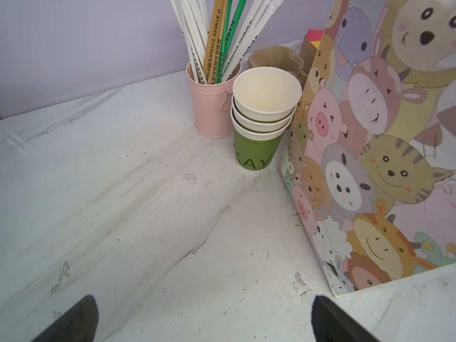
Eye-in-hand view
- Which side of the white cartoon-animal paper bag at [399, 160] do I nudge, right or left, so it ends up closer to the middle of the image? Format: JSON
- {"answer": "right"}
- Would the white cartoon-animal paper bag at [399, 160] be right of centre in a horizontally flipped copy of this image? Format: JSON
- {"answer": "no"}
